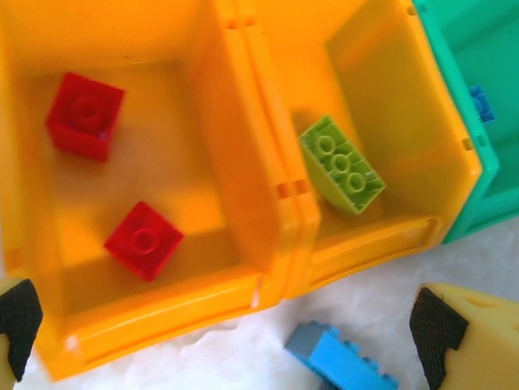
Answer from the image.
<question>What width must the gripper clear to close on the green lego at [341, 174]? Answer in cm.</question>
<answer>Approx. 3.7 cm</answer>
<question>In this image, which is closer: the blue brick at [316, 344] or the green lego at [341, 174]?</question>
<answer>The blue brick</answer>
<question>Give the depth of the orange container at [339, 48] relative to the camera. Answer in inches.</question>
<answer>Approx. 11.5 in</answer>
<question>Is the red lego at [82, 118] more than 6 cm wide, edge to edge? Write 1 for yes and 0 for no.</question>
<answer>0</answer>
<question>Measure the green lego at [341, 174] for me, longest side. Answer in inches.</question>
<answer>Approx. 2.5 in</answer>
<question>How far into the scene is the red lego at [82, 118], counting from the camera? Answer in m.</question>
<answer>Approx. 0.198 m</answer>
